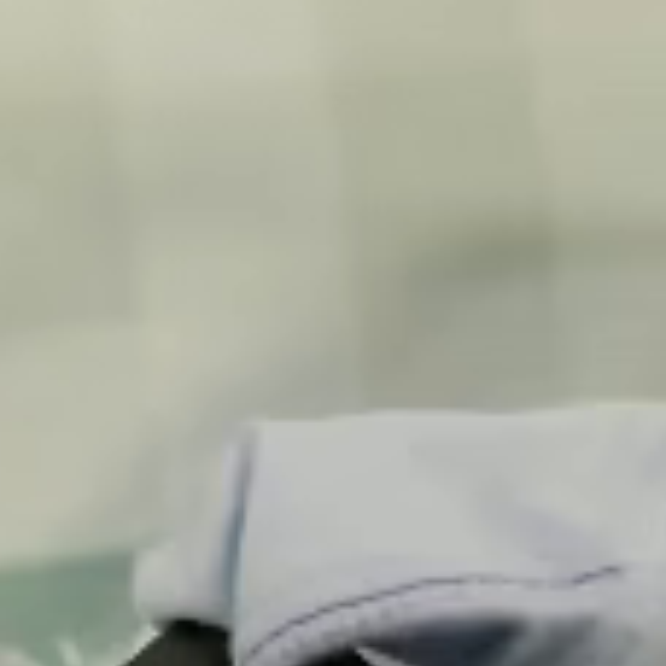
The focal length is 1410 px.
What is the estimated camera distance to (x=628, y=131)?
0.868 ft

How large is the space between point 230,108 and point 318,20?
0.89 inches

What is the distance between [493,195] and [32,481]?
0.098 metres

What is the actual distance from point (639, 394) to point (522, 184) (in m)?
0.044

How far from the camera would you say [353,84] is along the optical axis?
10.15 inches

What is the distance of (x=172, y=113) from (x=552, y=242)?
0.073 meters

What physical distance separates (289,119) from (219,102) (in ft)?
0.042

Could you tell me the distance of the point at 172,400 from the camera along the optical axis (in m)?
0.250

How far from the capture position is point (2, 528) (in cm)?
24.4

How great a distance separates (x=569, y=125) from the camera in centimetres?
26.3

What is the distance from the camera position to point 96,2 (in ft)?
0.827

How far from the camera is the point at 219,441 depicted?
0.821 ft

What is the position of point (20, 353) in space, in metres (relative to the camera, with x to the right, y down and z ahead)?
(-0.055, 0.004, 0.247)

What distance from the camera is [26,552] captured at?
0.244 meters

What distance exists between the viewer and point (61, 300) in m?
0.248

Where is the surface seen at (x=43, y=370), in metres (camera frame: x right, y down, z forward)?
(-0.051, 0.007, 0.247)

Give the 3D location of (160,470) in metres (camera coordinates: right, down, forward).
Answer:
(-0.031, 0.024, 0.249)

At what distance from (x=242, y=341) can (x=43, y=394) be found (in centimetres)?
3.7
